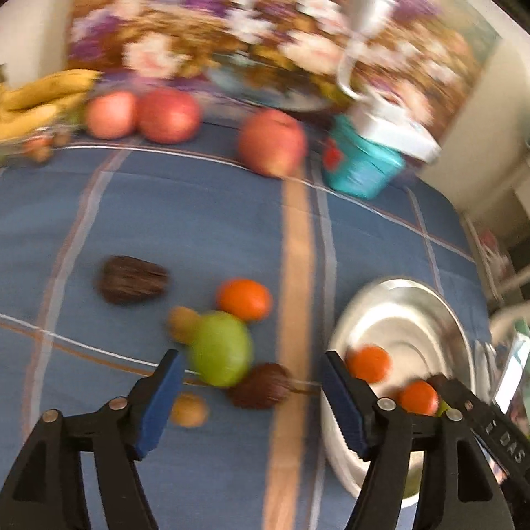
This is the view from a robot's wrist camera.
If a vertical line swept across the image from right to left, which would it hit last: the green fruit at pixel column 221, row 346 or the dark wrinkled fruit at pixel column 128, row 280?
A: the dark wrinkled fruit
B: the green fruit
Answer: A
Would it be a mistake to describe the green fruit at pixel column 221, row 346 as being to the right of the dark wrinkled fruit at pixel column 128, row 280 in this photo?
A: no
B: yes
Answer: A
